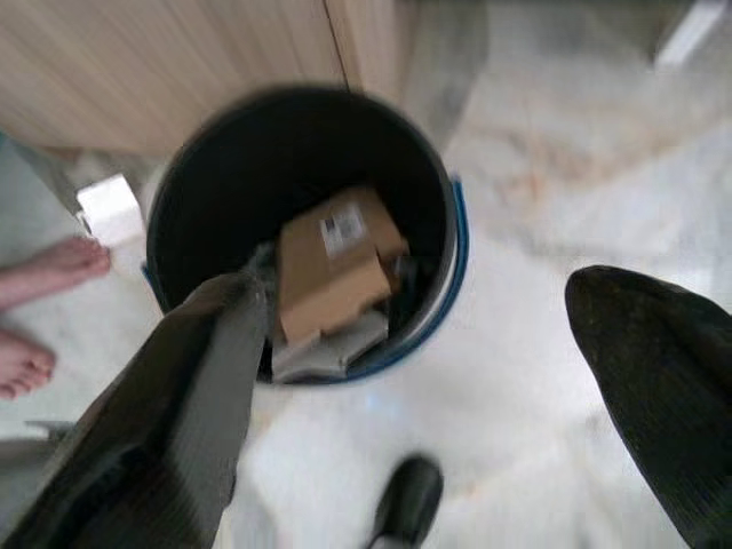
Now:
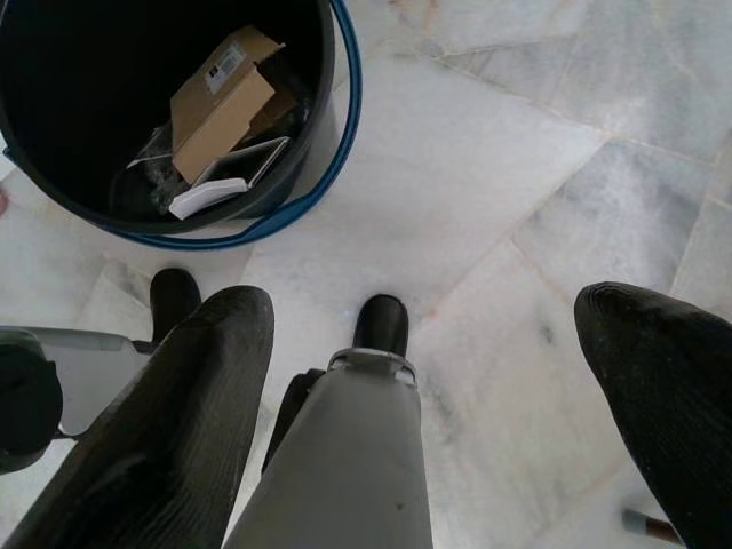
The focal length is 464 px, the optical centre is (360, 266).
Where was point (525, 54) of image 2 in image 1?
[611, 262]
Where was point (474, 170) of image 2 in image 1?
[540, 358]
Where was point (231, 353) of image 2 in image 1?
on the gripper
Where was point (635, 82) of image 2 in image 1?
hidden
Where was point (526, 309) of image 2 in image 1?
[568, 514]
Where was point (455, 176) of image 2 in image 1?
[521, 359]
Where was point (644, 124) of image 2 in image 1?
hidden
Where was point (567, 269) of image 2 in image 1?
[618, 483]
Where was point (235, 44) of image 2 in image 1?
[355, 205]
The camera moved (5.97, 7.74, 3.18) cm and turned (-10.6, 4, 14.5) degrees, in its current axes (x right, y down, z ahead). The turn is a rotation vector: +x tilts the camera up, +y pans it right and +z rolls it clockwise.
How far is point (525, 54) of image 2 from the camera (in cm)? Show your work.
Same point in image 1: (611, 262)
Lens distortion: small
Without the rotation = (611, 262) rotated by (10.6, -4, -14.5) degrees = (558, 118)
Parallax in y = 118 - 54 = 64 px
Pixels from centre = 118 - 266 = -148 px
Depth = (focal length * move down - pixels from centre * move ahead) / parallax = (464 * 7.74 - (-148) * 3.18) / 64 = (3591.36 - (-470.64)) / 64 = 4062 / 64 = 63.5 cm
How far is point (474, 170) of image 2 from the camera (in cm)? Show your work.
Same point in image 1: (540, 358)
Lens distortion: small
Without the rotation = (540, 358) rotated by (10.6, -4, -14.5) degrees = (508, 229)
Parallax in y = 229 - 170 = 59 px
Pixels from centre = 229 - 266 = -37 px
Depth = (focal length * move down - pixels from centre * move ahead) / parallax = (464 * 7.74 - (-37) * 3.18) / 59 = (3591.36 - (-117.66)) / 59 = 3709.02 / 59 = 62.9 cm
